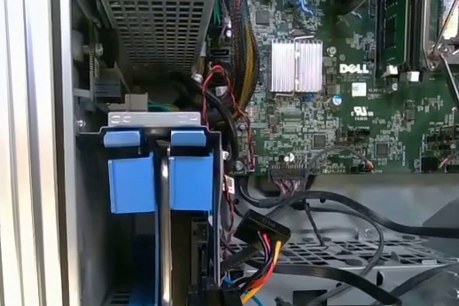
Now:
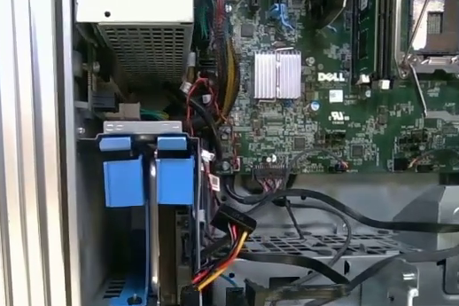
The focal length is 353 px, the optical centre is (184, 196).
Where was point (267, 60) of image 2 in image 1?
[284, 50]
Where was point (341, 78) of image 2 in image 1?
[365, 70]
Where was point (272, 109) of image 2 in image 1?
[289, 104]
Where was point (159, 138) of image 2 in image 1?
[173, 132]
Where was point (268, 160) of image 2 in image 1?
[286, 159]
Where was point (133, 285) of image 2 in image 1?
[140, 301]
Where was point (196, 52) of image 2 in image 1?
[207, 41]
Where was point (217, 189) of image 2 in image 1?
[232, 191]
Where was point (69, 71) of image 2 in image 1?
[68, 52]
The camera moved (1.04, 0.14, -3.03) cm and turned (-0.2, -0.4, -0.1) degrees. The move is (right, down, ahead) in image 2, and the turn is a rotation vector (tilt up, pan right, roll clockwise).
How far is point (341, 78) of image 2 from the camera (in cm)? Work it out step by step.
Same point in image 1: (365, 70)
Lens distortion: small
With the camera's turn undone = (365, 70) rotated by (0.2, 0.4, 0.1) degrees = (369, 68)
Parallax in x = 369 - 341 = 28 px
Pixels from centre = 369 - 184 = 185 px
Depth = (focal length * move right - pixels from centre * move ahead) / parallax = (353 * 1.04 - 185 * (-3.03)) / 28 = (367.12 - (-560.55)) / 28 = 927.67 / 28 = 33.1 cm
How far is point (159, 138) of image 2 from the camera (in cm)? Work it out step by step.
Same point in image 1: (173, 132)
Lens distortion: small
With the camera's turn undone = (173, 132) rotated by (0.2, 0.4, 0.1) degrees = (176, 131)
Parallax in x = 176 - 159 = 17 px
Pixels from centre = 176 - 184 = -8 px
Depth = (focal length * move right - pixels from centre * move ahead) / parallax = (353 * 1.04 - (-8) * (-3.03)) / 17 = (367.12 - 24.24) / 17 = 342.88 / 17 = 20.2 cm
